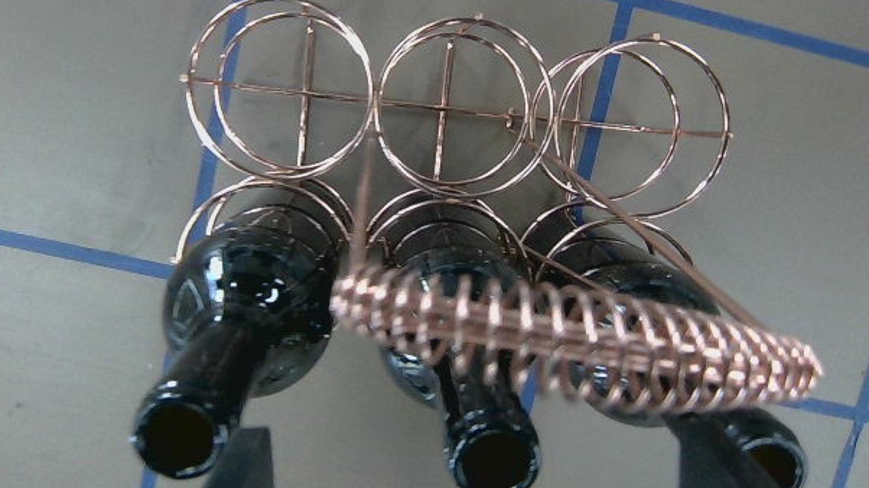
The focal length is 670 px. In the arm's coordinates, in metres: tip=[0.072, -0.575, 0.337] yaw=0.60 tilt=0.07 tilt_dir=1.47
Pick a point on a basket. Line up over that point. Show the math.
Basket: pixel (448, 107)
Where the gripper would land: (421, 258)
Offset right in the image: about 0.018 m
Offset up in the image: about 0.103 m
Image right, in the arm's axes = (cos(yaw), sin(yaw)) = (cos(0.60), sin(0.60)) = (0.825, 0.565)
Image up, in the arm's axes = (-sin(yaw), cos(yaw)) = (-0.565, 0.825)
Move = offset right * image right + offset up * image up = 0.018 * (0.825, 0.565) + 0.103 * (-0.565, 0.825) = (-0.043, 0.095) m
Goal = tip + move = (0.072, -0.575) + (-0.043, 0.095) = (0.029, -0.480) m
Distance to move = sqrt((-0.043)^2 + 0.095^2) = 0.104 m
Already lined up (within 0.02 m)? 0.104 >= 0.02, so no
